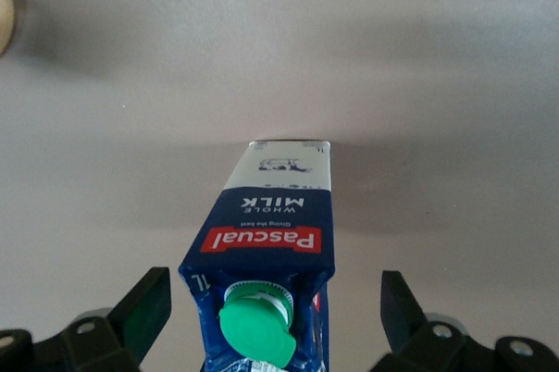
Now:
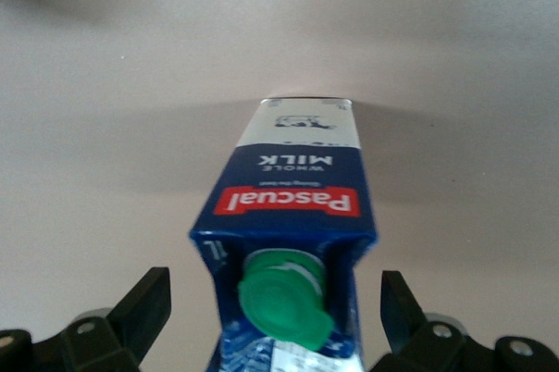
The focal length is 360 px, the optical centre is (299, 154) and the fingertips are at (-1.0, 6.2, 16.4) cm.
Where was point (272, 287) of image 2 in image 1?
[247, 314]
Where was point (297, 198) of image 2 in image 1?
[270, 237]
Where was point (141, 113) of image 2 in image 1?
[140, 155]
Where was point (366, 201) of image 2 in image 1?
[330, 238]
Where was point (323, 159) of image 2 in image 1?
[296, 201]
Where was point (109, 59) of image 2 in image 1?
[112, 108]
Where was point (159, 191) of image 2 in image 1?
[156, 225]
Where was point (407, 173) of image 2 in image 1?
[384, 207]
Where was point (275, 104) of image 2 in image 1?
[261, 146]
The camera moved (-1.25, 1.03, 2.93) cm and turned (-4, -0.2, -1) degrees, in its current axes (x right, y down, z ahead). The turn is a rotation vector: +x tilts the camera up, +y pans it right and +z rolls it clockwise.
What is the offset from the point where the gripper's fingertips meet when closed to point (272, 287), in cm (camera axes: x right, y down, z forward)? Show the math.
Match in image 1: (247, 314)
Lens distortion: small
With the camera's turn undone = (247, 314) rotated by (4, 0.2, 1) degrees = (247, 284)
Disparity in x = 247 − 272 = -25 px
Pixels from centre = 247 − 299 = -52 px
Depth = (focal length × move right − pixels from centre × move ahead) / disparity = (360 × (-1.25) − (-52) × 2.93) / (-25) = (-450 − (-152.36)) / (-25) = -297.64 / (-25) = 11.9 cm
Right of the camera = (x − centre x) × depth / focal length = (272 − 299) × 11.9 / 360 = -0.9 cm
Down from the camera = (y − centre y) × depth / focal length = (287 − 154) × 11.9 / 360 = 4.4 cm
From the fingertips = (right, down, depth) − fingertips = (-0.9, 4.4, 11.9) − (-1.0, 6.2, 16.4) = (0.1, -1.8, -4.5) cm
Would closing now pinch that exact spot? no
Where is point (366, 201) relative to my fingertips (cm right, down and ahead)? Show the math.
Match in image 1: (330, 238)
Lens distortion: small
With the camera's turn undone = (330, 238) rotated by (4, 0.2, 1) degrees = (330, 212)
Disparity in x = 330 − 366 = -36 px
Pixels from centre = 330 − 299 = 31 px
Depth = (focal length × move right − pixels from centre × move ahead) / disparity = (360 × (-1.25) − 31 × 2.93) / (-36) = (-450 − 90.83) / (-36) = -540.83 / (-36) = 15.0 cm
Right of the camera = (x − centre x) × depth / focal length = (366 − 299) × 15.0 / 360 = 2.8 cm
Down from the camera = (y − centre y) × depth / focal length = (201 − 154) × 15.0 / 360 = 2.0 cm
From the fingertips = (right, down, depth) − fingertips = (2.8, 2.0, 15.0) − (-1.0, 6.2, 16.4) = (3.8, -4.2, -1.4) cm
Would closing now pinch that exact spot? no
